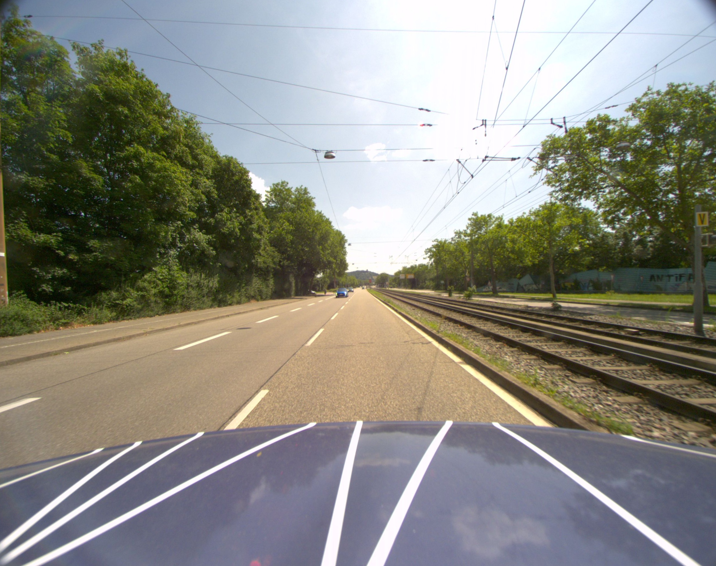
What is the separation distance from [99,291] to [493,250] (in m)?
38.7

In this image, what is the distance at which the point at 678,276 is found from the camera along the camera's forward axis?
3859cm

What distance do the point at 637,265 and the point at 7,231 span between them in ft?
228

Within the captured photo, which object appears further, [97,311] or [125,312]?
[125,312]

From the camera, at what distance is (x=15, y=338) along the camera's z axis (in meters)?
9.17

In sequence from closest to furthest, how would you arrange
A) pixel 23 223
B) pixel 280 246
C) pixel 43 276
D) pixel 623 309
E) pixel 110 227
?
1. pixel 23 223
2. pixel 43 276
3. pixel 110 227
4. pixel 623 309
5. pixel 280 246

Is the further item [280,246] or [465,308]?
[280,246]

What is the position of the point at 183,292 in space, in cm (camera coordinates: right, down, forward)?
(-1162, 65, 1770)

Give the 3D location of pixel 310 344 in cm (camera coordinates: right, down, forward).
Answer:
(-143, 183, 789)

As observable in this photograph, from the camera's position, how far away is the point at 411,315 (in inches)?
533

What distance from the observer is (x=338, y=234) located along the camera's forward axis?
187 feet

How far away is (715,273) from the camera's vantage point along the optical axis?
35366 millimetres

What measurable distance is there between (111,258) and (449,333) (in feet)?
53.1

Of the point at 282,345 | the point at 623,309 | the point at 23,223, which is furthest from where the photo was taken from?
the point at 623,309

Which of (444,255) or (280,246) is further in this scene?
(444,255)

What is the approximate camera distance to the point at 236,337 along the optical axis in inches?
378

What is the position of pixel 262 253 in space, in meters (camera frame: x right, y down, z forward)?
(-10.09, -3.07, 28.15)

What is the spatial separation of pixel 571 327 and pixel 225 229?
74.4 ft

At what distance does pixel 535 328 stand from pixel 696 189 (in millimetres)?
19147

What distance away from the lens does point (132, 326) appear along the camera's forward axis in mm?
12168

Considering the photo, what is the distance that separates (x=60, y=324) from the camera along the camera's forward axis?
10553 millimetres

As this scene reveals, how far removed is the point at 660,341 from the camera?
7115 mm

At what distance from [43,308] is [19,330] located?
16.1 feet
